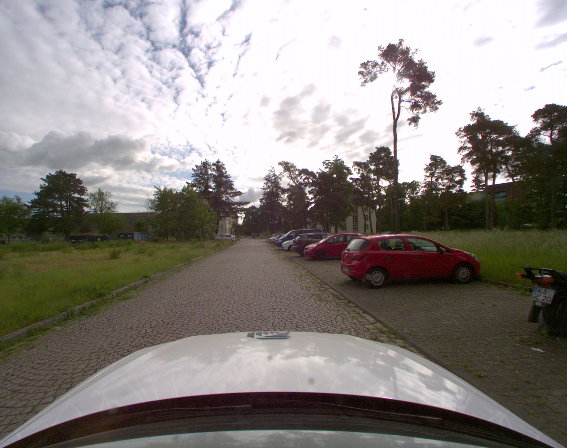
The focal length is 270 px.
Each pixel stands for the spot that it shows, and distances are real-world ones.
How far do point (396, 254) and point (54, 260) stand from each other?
2058cm

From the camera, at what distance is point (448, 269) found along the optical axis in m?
7.84

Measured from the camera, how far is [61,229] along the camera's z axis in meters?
60.9

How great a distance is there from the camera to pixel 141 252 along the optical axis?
21299 mm

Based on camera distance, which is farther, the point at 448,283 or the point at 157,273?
the point at 157,273

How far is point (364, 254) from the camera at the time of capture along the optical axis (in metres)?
7.71

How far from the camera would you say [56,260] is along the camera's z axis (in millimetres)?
16722

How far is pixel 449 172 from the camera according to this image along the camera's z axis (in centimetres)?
6912

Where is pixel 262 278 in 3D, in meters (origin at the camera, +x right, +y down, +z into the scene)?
(-0.72, 1.82, 8.87)

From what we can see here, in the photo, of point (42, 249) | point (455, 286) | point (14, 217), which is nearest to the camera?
point (455, 286)

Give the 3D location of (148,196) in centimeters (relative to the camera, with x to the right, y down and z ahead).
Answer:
(-2451, -486, 4637)

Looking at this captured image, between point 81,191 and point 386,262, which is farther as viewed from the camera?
point 81,191

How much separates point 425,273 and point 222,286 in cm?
580

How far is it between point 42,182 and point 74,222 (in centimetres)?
1227

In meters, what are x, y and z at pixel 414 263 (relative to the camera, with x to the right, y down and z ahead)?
(3.64, 1.11, 7.72)

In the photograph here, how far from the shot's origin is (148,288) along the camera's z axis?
779cm

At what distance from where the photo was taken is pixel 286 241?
24599mm

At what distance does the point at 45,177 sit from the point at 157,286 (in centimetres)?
7773

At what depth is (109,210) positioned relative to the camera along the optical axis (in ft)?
228

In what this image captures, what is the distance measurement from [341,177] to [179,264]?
5304cm

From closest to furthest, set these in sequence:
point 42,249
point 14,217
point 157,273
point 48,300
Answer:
point 48,300 → point 157,273 → point 42,249 → point 14,217

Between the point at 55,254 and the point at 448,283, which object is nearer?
the point at 448,283

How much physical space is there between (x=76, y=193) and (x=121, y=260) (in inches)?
2804
